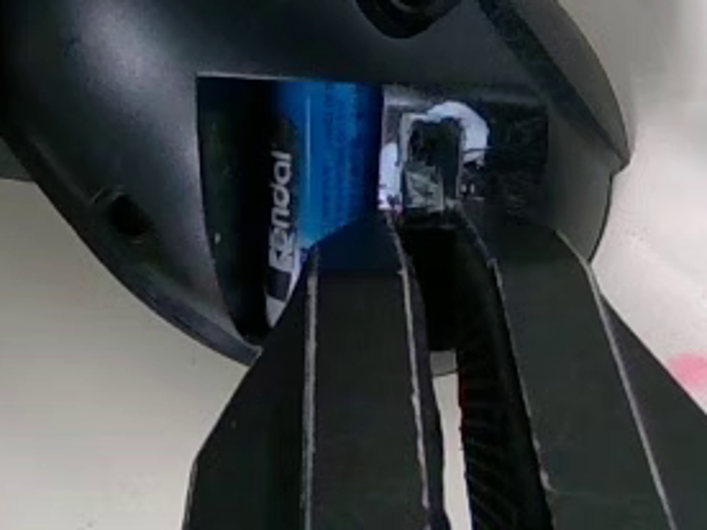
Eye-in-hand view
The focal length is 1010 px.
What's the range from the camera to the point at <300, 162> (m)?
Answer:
0.112
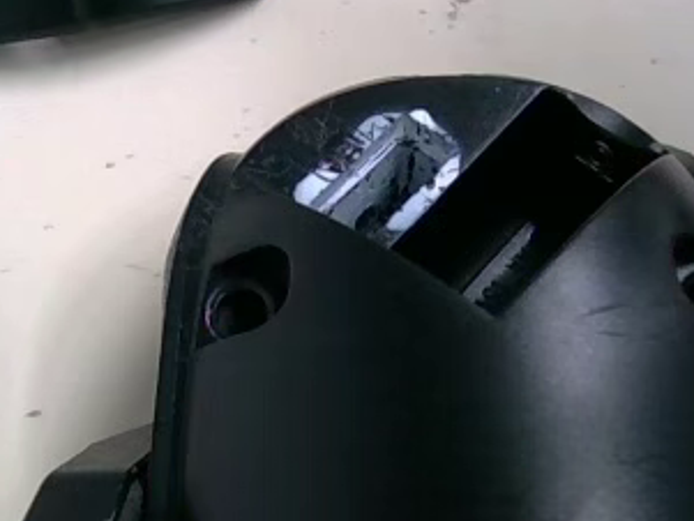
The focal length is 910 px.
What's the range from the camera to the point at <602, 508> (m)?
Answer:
0.075
